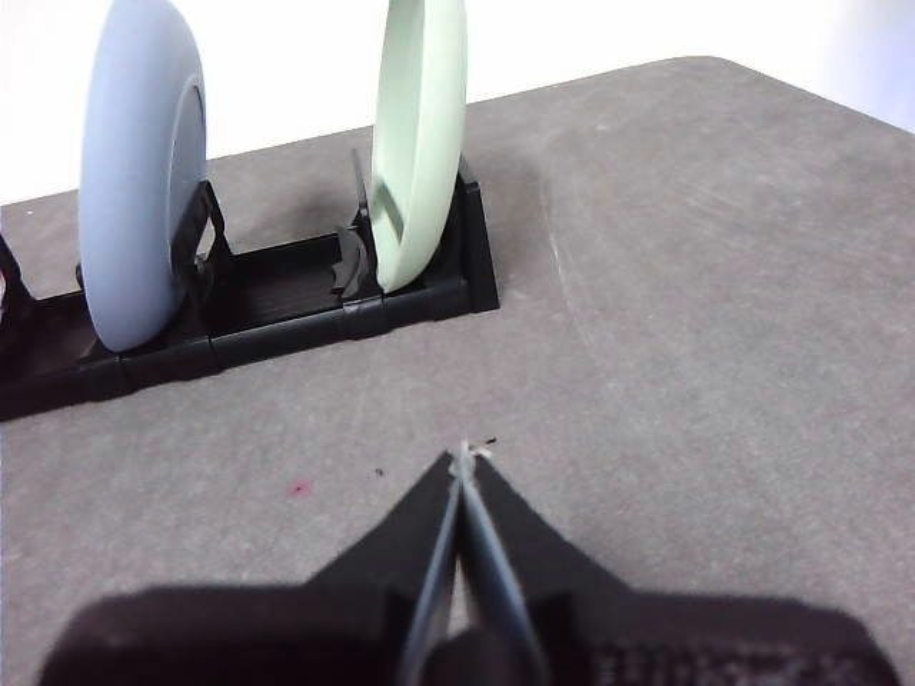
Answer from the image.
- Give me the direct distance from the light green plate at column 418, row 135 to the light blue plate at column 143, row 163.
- 123 mm.
